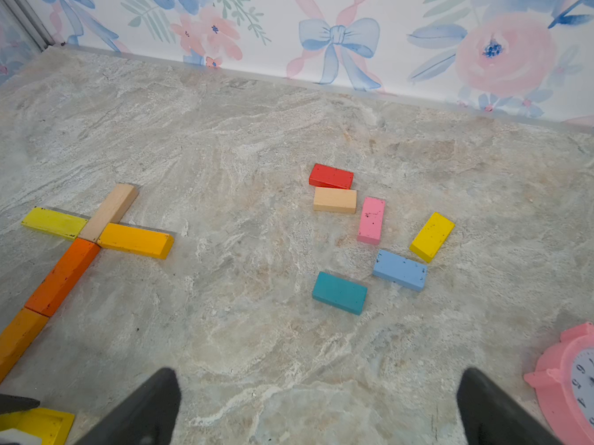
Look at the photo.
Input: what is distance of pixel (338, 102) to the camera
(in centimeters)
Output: 53.7
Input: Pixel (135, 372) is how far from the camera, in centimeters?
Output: 33.9
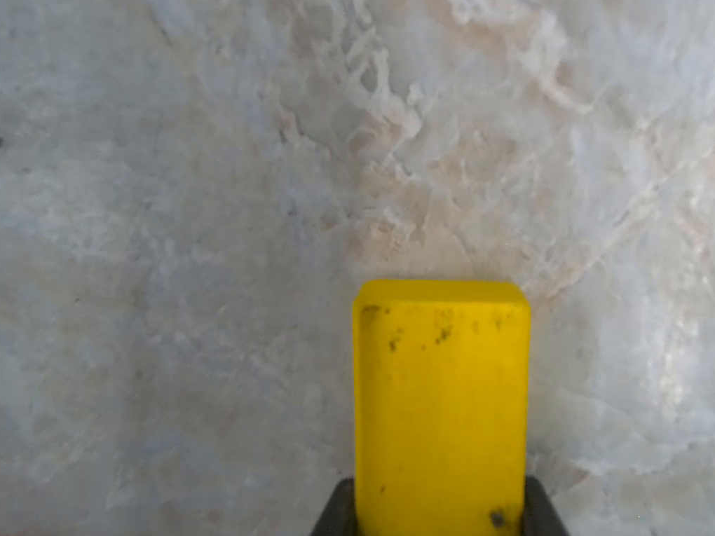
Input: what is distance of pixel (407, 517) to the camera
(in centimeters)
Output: 8.4
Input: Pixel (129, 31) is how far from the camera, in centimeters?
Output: 9.8
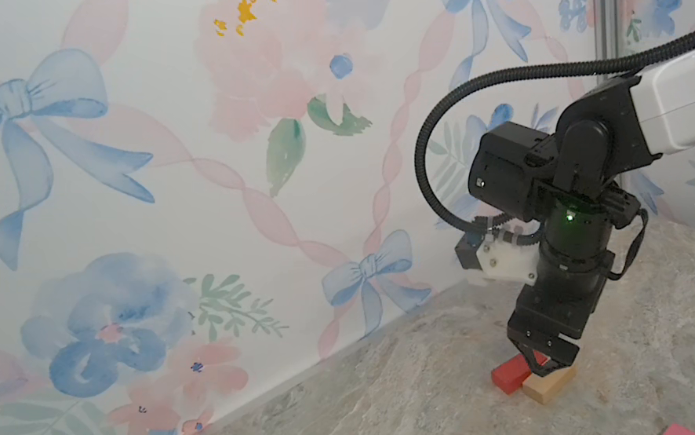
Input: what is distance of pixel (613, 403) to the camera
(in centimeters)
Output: 49.5
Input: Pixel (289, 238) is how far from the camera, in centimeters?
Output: 68.7
